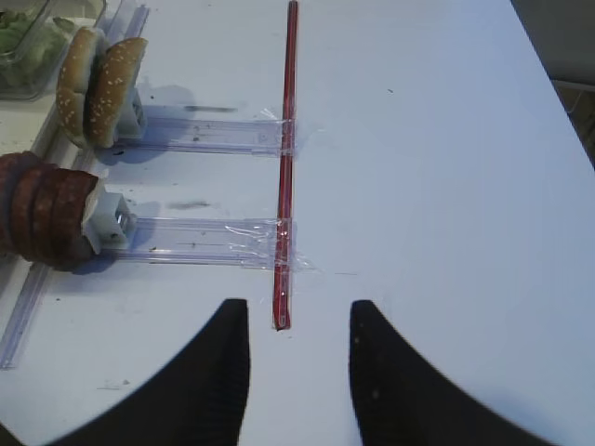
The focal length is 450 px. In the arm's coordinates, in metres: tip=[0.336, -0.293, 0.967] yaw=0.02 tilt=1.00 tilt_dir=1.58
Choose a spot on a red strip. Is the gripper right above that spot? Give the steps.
Red strip: pixel (284, 186)
Going straight down, the gripper lands at: (294, 444)
Gap right in the picture ~ -0.010 m
Gap up in the picture ~ 0.189 m
Picture right, in the arm's axes = (cos(yaw), sin(yaw)) = (cos(0.02), sin(0.02)) = (1.000, 0.020)
Picture up, in the arm's axes = (-sin(yaw), cos(yaw)) = (-0.020, 1.000)
Move = gap right * picture right + gap up * picture up = -0.010 * (1.000, 0.020) + 0.189 * (-0.020, 1.000) = (-0.014, 0.189) m
New position = tip + move = (0.336, -0.293) + (-0.014, 0.189) = (0.322, -0.104) m
Length of the move = sqrt((-0.014)**2 + 0.189**2) = 0.190 m
Lined up (within 0.02 m)? 0.190 >= 0.02, so no
